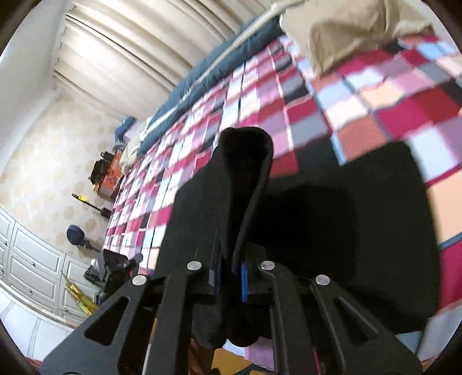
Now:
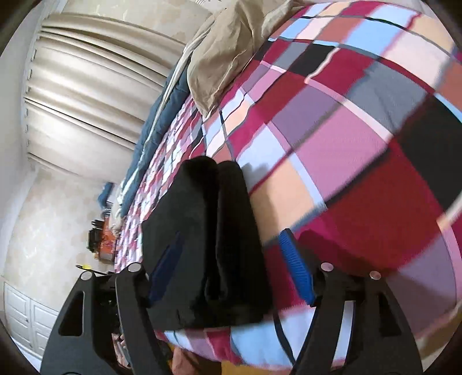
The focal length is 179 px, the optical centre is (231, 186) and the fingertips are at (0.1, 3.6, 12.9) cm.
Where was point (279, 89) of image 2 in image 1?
[437, 98]
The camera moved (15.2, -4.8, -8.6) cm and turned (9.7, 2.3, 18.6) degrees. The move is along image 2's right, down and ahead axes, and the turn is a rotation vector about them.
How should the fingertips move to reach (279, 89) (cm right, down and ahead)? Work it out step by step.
Same point in image 1: (437, 98)
Lens distortion: too large to triangulate
Depth by eye: about 20.4 cm
Right of the camera: about 6.4 cm
Down from the camera: about -12.9 cm
Offset = (right, down, depth) - fingertips = (6.4, -12.9, 20.4) - (0.1, 3.6, 12.9) = (6.3, -16.5, 7.5) cm
Is that point where the fingertips would close? no
